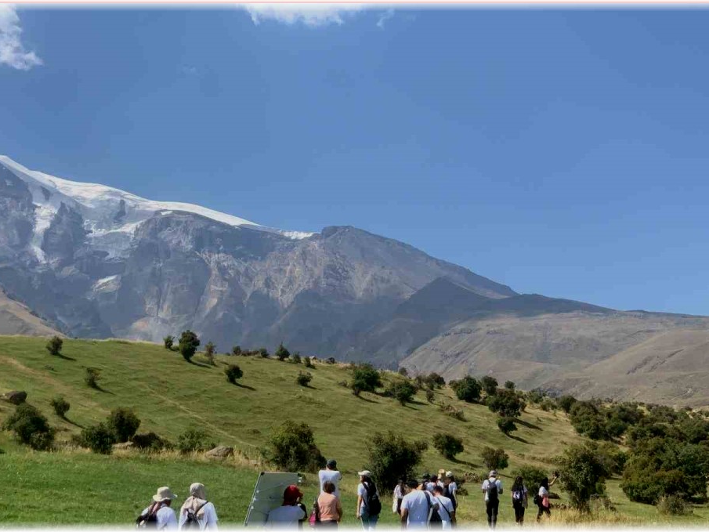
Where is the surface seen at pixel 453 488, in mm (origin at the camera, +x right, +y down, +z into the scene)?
(3155, 7074, 23570)

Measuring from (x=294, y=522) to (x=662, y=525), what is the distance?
60.2 feet

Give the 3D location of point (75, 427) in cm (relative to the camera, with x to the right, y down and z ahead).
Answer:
(-2112, 1222, 5542)

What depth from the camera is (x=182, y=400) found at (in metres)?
74.0

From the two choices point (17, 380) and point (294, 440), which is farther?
point (17, 380)

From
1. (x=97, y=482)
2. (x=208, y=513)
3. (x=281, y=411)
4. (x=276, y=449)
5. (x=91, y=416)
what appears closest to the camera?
(x=208, y=513)

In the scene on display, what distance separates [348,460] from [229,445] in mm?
9865

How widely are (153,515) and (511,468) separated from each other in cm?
5826

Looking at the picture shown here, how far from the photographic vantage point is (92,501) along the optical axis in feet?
80.5

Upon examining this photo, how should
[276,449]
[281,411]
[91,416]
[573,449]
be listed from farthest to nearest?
[281,411]
[91,416]
[276,449]
[573,449]

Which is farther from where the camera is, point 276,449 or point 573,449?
point 276,449

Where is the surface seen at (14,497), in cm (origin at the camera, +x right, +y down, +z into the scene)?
(-1104, 753, 2373)

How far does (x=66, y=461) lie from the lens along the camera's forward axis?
31695mm

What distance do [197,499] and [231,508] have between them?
12947 millimetres

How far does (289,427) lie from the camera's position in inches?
1949

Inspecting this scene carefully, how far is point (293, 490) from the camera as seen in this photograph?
54.0ft

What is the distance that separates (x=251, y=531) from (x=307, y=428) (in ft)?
121

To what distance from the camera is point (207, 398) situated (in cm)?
7608

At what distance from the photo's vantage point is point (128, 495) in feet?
87.0

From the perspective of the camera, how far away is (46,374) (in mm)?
72999

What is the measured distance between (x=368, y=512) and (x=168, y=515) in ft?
19.4

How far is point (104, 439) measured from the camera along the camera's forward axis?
1841 inches

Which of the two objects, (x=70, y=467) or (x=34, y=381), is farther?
(x=34, y=381)
